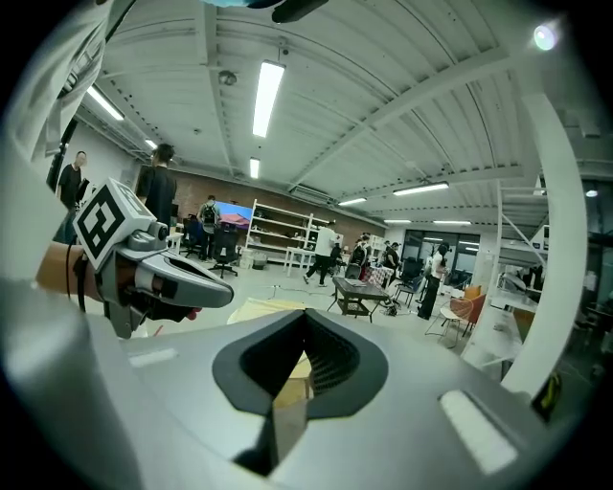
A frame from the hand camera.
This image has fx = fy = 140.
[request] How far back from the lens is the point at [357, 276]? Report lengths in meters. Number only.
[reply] 2.766
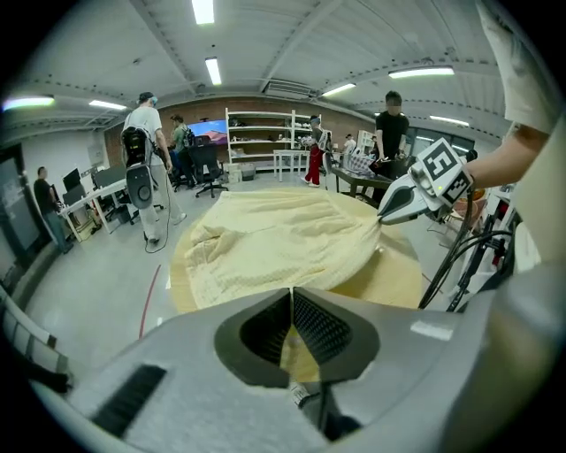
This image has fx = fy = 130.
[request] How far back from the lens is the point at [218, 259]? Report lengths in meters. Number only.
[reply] 0.214
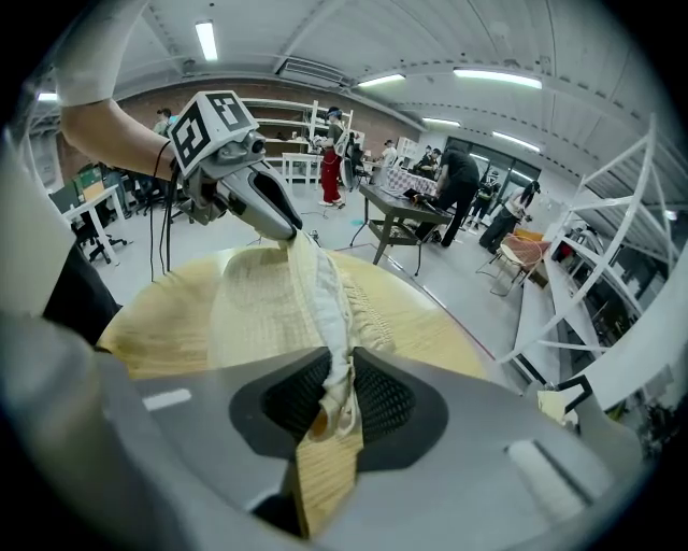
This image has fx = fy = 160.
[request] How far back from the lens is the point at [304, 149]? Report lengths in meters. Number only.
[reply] 3.516
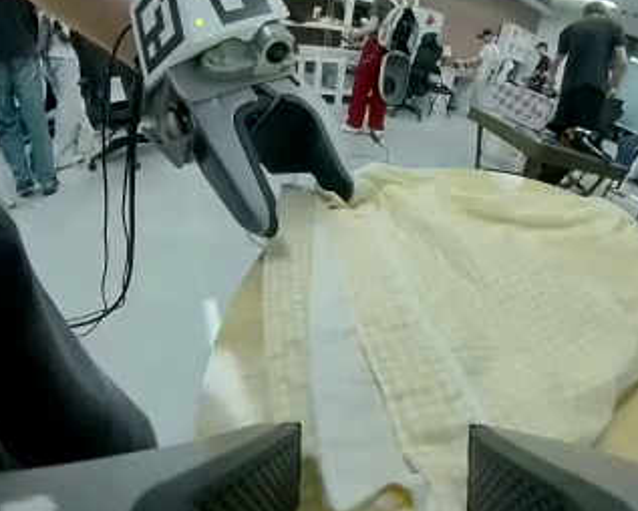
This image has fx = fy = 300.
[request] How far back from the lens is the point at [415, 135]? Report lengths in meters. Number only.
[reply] 3.105
